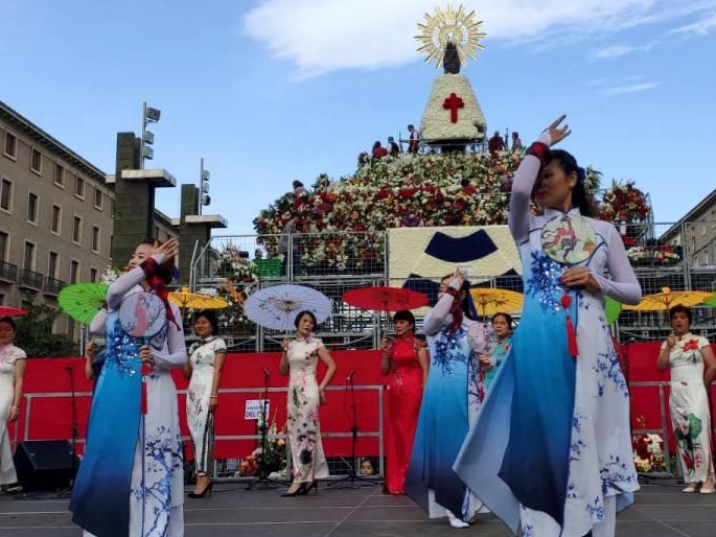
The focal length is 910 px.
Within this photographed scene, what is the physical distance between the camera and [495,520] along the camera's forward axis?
25.0ft

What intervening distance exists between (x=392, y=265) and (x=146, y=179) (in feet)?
16.3

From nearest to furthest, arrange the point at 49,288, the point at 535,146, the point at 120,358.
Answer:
the point at 535,146, the point at 120,358, the point at 49,288

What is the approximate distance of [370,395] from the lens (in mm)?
12729

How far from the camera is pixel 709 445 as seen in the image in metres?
9.95

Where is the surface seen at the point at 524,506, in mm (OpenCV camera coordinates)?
(784, 1114, 4323)

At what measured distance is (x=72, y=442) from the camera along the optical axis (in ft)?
38.4

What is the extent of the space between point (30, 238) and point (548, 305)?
46.7 m

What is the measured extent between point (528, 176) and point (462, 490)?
3698 mm

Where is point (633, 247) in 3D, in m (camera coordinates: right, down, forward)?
(4.96, -0.39, 16.20)

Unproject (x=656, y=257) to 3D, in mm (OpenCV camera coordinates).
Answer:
(5304, -197, 15989)

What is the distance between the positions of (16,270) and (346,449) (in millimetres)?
35892

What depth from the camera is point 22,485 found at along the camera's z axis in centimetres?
1131

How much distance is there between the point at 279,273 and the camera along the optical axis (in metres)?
16.3

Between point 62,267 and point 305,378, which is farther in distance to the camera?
point 62,267

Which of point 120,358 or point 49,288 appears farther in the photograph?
point 49,288

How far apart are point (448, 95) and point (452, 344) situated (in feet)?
58.5

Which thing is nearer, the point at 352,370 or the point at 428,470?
the point at 428,470

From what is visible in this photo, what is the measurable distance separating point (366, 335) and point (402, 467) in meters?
5.66

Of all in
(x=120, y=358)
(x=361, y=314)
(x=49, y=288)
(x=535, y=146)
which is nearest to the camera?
(x=535, y=146)

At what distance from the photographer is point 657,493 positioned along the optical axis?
982cm

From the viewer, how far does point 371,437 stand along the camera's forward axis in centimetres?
1283

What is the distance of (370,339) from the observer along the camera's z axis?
1612 cm
